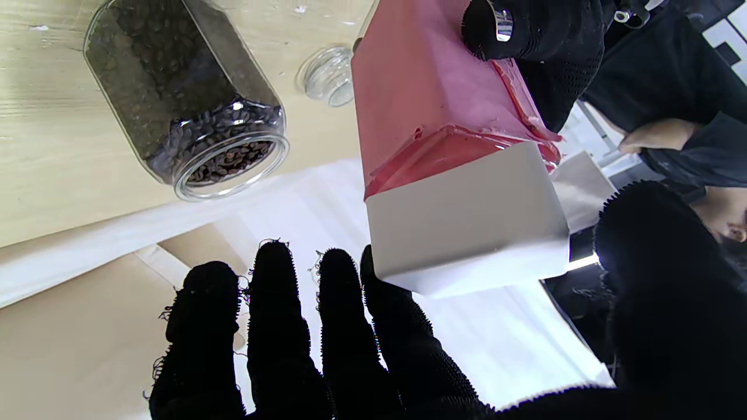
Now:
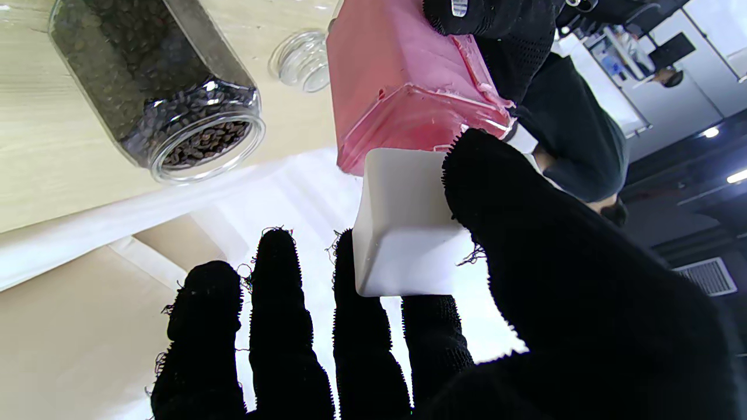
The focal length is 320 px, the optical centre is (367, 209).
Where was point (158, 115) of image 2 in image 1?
[183, 135]
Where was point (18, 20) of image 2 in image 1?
[56, 40]
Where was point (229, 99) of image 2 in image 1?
[254, 119]
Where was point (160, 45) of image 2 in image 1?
[188, 65]
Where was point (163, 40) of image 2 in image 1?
[191, 60]
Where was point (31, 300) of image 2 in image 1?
[58, 304]
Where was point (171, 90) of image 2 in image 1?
[197, 110]
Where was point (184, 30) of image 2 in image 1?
[212, 49]
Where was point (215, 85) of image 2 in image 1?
[240, 105]
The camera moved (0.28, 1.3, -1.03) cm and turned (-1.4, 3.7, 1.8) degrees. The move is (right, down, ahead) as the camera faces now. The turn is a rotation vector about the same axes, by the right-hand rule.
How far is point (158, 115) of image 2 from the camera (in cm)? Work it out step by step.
In image 1: (183, 135)
Lens distortion: small
With the camera's turn undone = (183, 135) rotated by (1.4, -3.7, -1.8) degrees = (151, 130)
Shift in y = 130 − 115 = 15 px
Pixels from centre = 130 − 209 = -79 px
Depth = (focal length × move down − pixels from centre × move ahead) / shift = (320 × 1.3 − (-79) × (-1.03)) / 15 = (416 − 81.37) / 15 = 334.63 / 15 = 22.3 cm
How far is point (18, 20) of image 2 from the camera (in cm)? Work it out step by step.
In image 1: (56, 40)
Lens distortion: too large to triangulate
Estimated depth ≈ 22.2 cm
